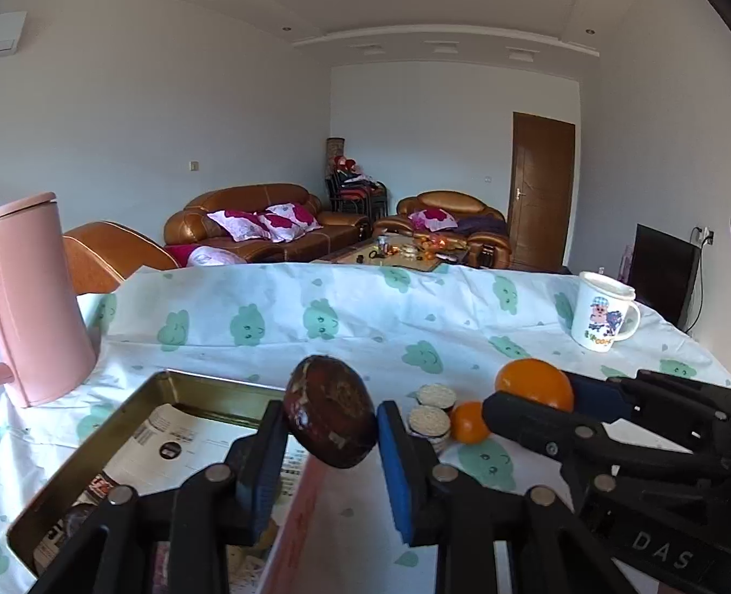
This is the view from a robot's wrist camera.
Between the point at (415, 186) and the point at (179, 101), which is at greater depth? The point at (415, 186).
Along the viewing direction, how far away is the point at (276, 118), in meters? 3.38 metres.
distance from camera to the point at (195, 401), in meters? 0.24 metres.
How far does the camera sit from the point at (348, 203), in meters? 4.16 metres.
